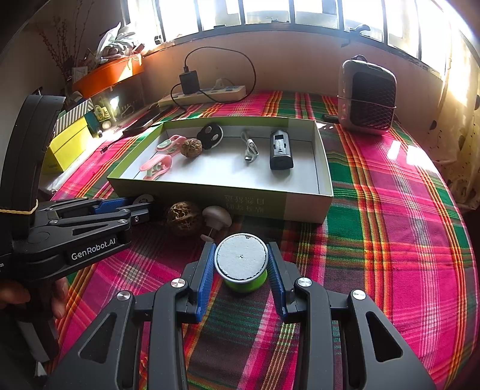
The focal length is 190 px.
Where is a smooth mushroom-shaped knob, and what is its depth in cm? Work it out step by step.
Position in the image: (217, 217)
Endpoints: (205, 223), (231, 224)
Apparent size = √((231 - 205)² + (224 - 223)²) = 26 px
Actual size ≈ 2.1 cm
Distance from the camera = focal length · actual size / apparent size = 190 · 2.1 / 26 = 15.3 cm
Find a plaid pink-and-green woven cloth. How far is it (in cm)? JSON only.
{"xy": [389, 210], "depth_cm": 14.9}
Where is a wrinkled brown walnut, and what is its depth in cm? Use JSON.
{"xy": [184, 218], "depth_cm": 14.3}
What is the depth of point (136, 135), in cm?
34.3
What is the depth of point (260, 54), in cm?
39.5
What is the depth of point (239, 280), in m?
0.100
